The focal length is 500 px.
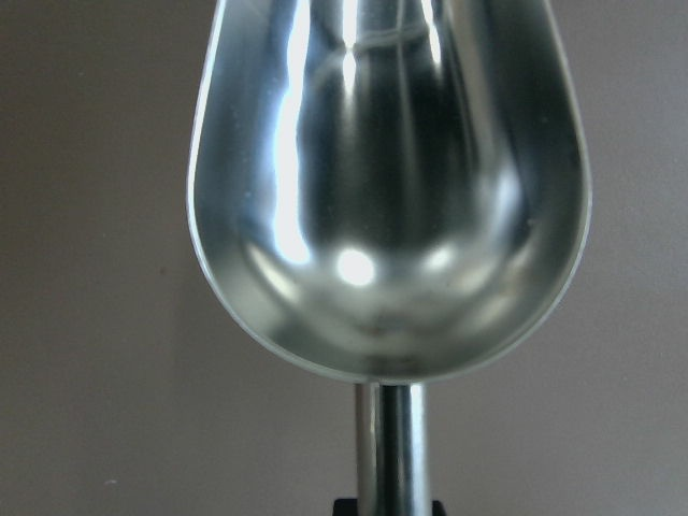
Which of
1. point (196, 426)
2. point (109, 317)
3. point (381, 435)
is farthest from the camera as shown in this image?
point (196, 426)

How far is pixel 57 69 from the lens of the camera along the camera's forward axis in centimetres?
23.1

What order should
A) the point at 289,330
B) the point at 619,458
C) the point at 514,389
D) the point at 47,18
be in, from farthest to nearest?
the point at 619,458 > the point at 514,389 > the point at 47,18 > the point at 289,330

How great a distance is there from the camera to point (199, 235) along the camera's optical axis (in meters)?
0.141

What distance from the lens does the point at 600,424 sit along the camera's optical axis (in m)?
0.321

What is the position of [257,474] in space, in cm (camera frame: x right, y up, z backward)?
(-5.2, -12.9, -29.3)

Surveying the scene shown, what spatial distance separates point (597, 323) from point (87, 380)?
29.5 centimetres

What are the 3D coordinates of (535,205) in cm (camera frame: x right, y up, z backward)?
(6.6, 1.8, -17.2)

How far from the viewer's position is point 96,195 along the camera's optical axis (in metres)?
0.246

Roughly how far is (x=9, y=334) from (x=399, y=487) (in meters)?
0.238

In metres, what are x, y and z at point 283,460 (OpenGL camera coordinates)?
(-0.037, -0.121, -0.293)

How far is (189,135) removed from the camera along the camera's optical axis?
246 millimetres

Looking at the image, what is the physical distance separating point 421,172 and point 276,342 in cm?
7.2

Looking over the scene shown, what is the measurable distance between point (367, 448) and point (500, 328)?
57mm

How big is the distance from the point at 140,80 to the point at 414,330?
18.5cm

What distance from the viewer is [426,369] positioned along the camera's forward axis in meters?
0.125

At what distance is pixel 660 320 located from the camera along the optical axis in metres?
0.310

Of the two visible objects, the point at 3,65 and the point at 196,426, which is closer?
the point at 3,65

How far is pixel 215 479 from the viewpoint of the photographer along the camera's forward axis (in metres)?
0.290

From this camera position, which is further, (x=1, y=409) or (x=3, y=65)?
(x=1, y=409)

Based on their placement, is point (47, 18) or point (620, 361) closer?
point (47, 18)

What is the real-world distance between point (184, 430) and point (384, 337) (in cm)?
19.0

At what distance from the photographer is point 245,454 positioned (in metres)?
0.289
